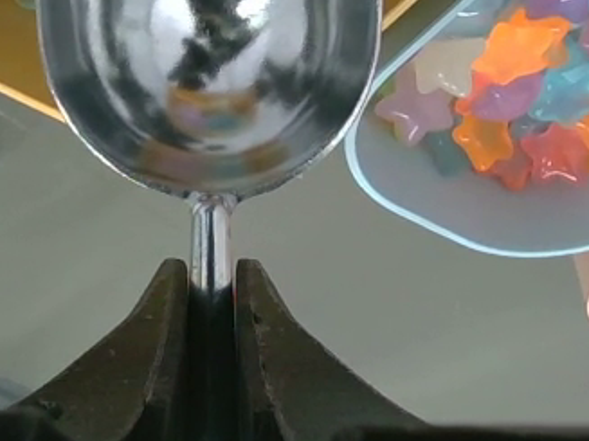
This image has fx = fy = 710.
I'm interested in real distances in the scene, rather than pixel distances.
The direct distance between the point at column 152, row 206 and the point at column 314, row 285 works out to 3 inches.
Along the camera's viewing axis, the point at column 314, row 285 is 12 inches out.
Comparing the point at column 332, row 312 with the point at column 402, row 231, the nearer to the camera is the point at column 402, row 231.
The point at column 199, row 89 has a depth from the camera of 4 inches.
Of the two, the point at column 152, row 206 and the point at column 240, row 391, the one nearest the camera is the point at column 240, row 391.
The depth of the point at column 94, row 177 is 10 inches.
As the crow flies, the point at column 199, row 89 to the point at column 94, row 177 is 6 inches.
